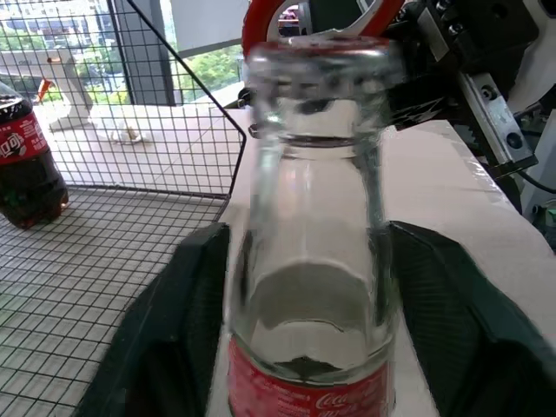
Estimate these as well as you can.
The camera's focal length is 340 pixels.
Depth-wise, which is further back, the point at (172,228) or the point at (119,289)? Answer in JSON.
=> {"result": "point at (172,228)"}
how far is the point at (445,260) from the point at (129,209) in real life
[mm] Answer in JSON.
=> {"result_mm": 335}
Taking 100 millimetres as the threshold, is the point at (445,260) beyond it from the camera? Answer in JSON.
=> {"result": false}
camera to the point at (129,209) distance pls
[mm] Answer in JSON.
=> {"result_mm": 351}
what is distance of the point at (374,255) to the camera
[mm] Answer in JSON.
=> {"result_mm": 79}
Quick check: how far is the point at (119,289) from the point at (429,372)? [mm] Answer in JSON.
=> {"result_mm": 231}
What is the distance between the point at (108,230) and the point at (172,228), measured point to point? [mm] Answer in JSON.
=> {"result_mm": 62}
